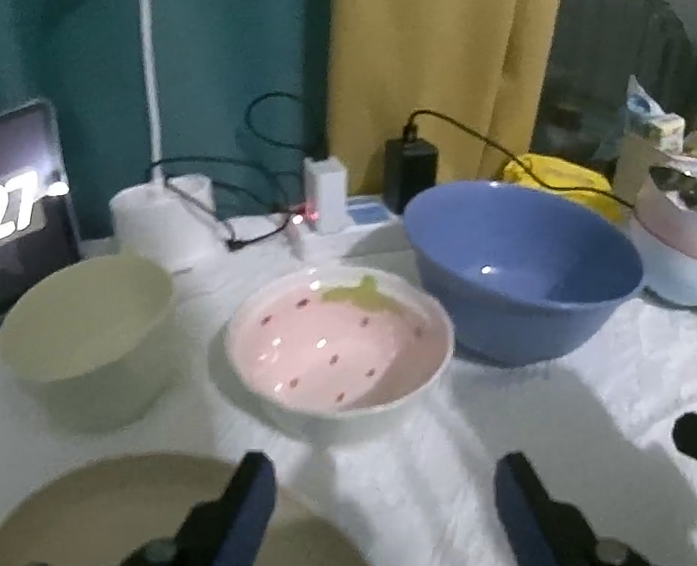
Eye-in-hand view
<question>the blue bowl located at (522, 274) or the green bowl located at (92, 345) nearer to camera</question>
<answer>The green bowl</answer>
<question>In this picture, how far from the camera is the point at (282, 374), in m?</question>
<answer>Approximately 0.276 m</answer>
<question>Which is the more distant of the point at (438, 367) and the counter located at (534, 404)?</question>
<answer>The counter located at (534, 404)</answer>
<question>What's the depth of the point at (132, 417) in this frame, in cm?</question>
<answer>Approximately 24.8 cm</answer>
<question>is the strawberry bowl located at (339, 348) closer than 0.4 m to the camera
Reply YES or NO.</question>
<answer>YES</answer>
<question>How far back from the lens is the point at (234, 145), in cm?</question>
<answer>Approximately 42.3 cm</answer>
